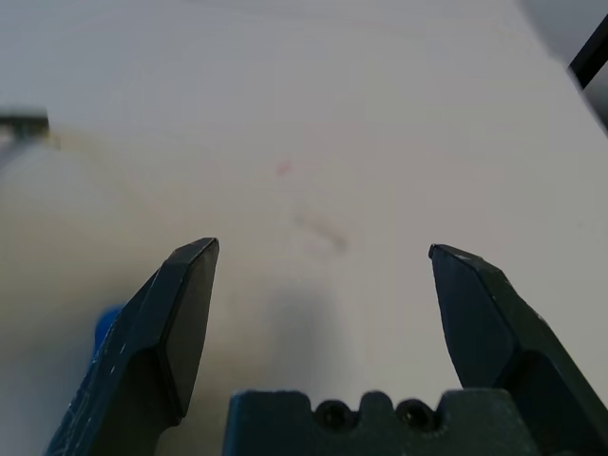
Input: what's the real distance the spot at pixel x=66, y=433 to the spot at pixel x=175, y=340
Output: 27 millimetres
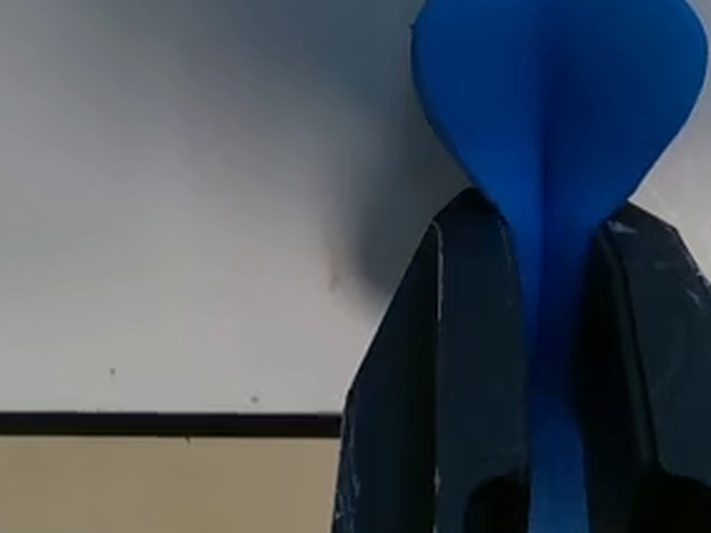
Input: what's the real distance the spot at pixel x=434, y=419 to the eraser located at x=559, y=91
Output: 43 millimetres
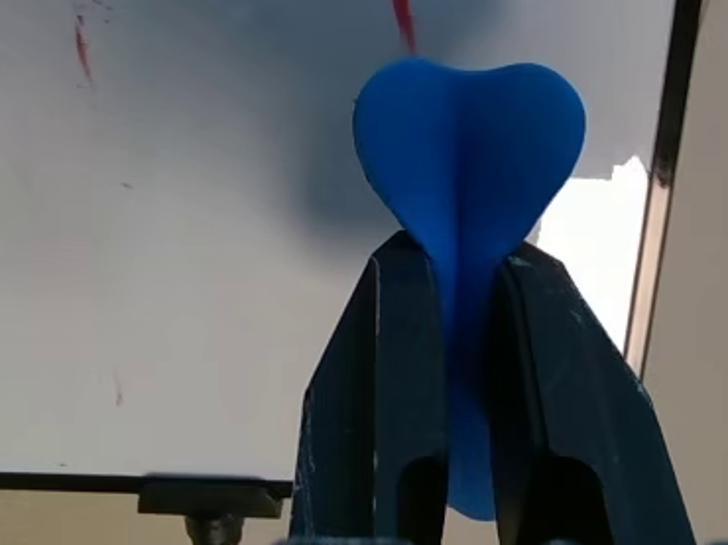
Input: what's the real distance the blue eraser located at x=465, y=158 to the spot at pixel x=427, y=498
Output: 50 millimetres
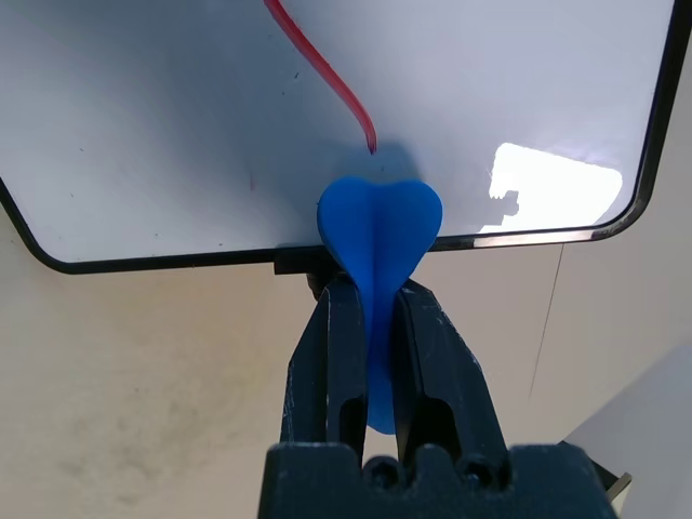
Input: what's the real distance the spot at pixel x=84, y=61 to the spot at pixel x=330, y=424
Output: 122 millimetres
